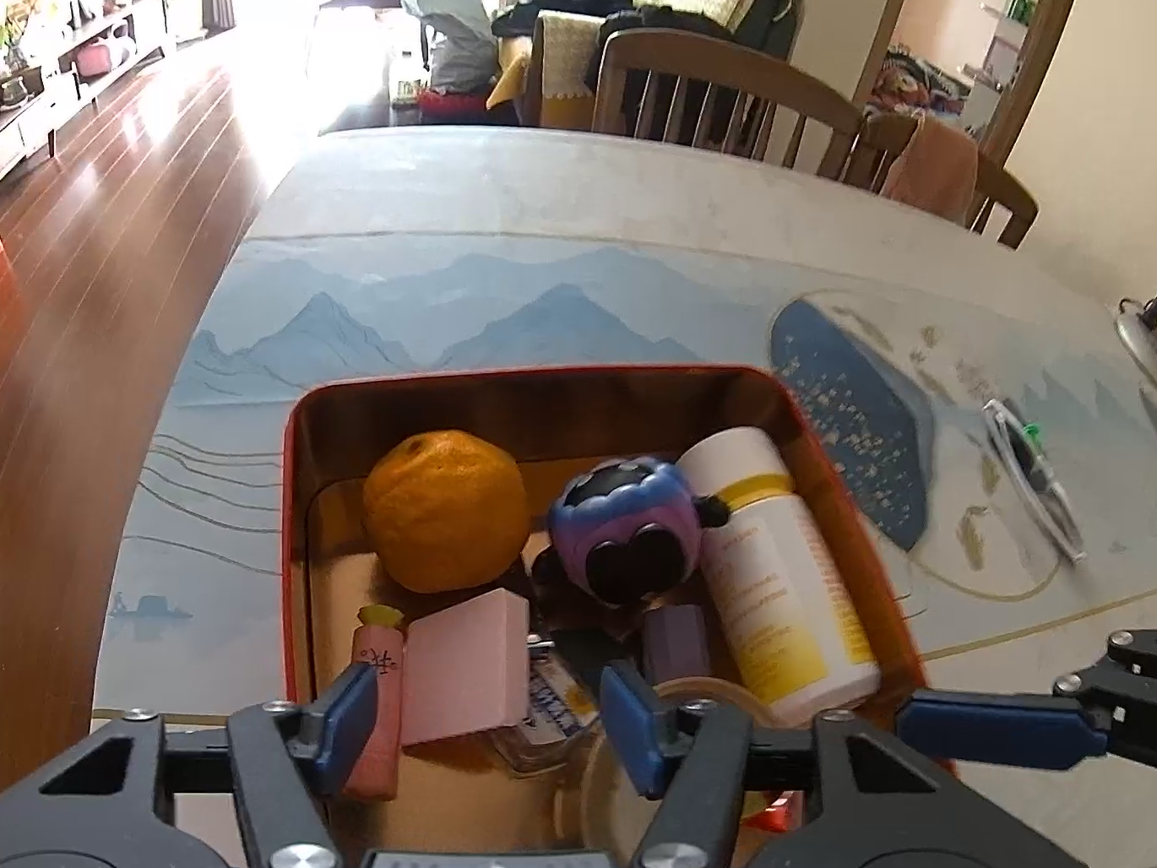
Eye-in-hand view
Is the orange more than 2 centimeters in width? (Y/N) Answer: Y
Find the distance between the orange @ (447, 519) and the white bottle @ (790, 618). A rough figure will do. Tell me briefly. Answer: Estimated: 11 centimeters.
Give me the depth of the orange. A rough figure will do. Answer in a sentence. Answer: It's roughly 19 centimeters from the lens.
